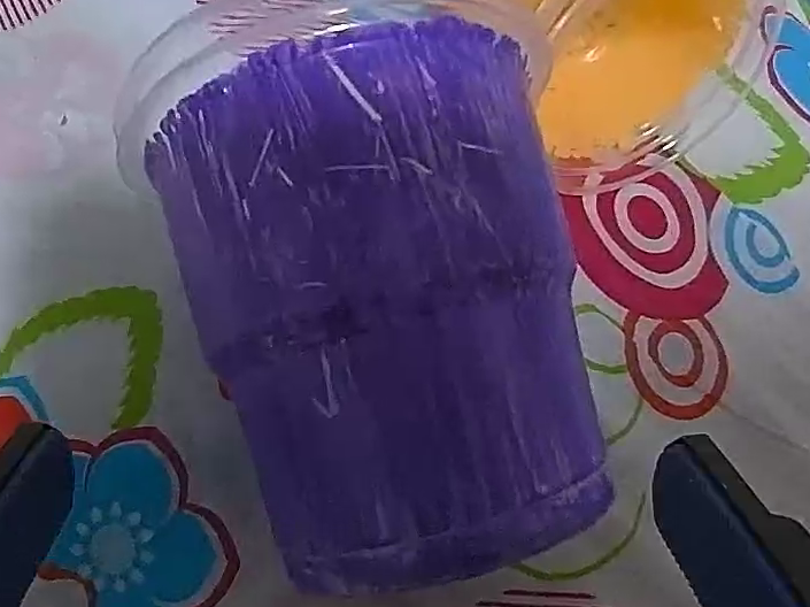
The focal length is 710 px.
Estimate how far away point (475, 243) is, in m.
0.092
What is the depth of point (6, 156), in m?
0.152
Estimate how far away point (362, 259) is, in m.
0.091
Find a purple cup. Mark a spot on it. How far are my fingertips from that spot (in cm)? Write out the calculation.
Where the fingertips would meet: at (356, 412), depth ≈ 13.1 cm
Purple cup: at (334, 138), depth ≈ 9.2 cm
Ahead = object depth − fingertip depth = 9.2 − 13.1 = -3.9 cm
Right of the fingertips ≈ -0.3 cm
Down from the fingertips ≈ -4.6 cm
Straight-line distance = √(ahead² + right² + down²) = √((-3.9)² + (-0.3)² + (-4.6)²) = 6.0 cm
